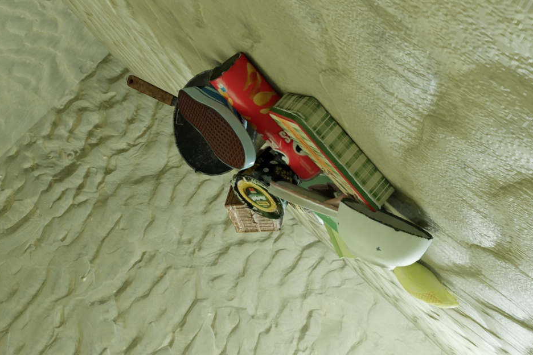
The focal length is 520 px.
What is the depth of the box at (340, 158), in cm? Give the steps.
Opposite edges: (283, 96), (384, 204)
Real size across the view ≈ 22.2 cm
Apparent size = √((384 - 283)² + (204 - 96)²) = 148 px
Depth = focal length · real size / apparent size = 520 · 22.2 / 148 = 78.0 cm
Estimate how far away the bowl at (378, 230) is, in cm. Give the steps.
Opposite edges: (336, 218), (426, 250)
Real size across the view ≈ 15.0 cm
Apparent size = √((426 - 336)² + (250 - 218)²) = 96 px
Depth = focal length · real size / apparent size = 520 · 15.0 / 96 = 81.2 cm
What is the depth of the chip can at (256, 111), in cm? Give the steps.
Opposite edges: (221, 64), (321, 171)
Real size across the view ≈ 23.6 cm
Apparent size = √((321 - 221)² + (171 - 64)²) = 146 px
Depth = focal length · real size / apparent size = 520 · 23.6 / 146 = 84.1 cm
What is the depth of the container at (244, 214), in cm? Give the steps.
Opposite edges: (226, 196), (280, 228)
Real size across the view ≈ 15.2 cm
Apparent size = √((280 - 226)² + (228 - 196)²) = 63 px
Depth = focal length · real size / apparent size = 520 · 15.2 / 63 = 125.5 cm
